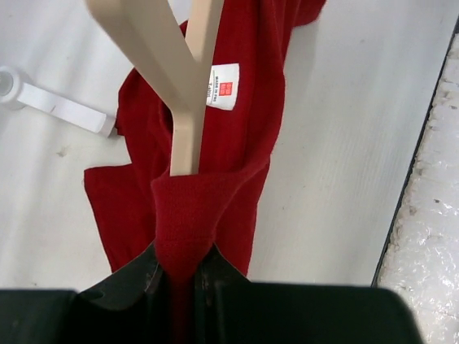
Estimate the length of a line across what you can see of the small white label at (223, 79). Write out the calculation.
True size ≈ 2.2 cm
Edge pixels: (220, 108), (226, 64)
Apparent size = sqrt((226 - 220)^2 + (108 - 64)^2) = 44 px
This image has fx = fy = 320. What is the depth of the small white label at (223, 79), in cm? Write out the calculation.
Distance from the camera = focal length * true size / apparent size = 320 * 2.2 / 44 = 16.0 cm
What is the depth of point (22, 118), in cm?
47.7
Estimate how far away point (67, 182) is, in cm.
45.4
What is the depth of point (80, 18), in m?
0.47
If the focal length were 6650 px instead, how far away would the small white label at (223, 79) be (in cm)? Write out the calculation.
Distance from the camera = focal length * true size / apparent size = 6650 * 2.2 / 44 = 332.5 cm
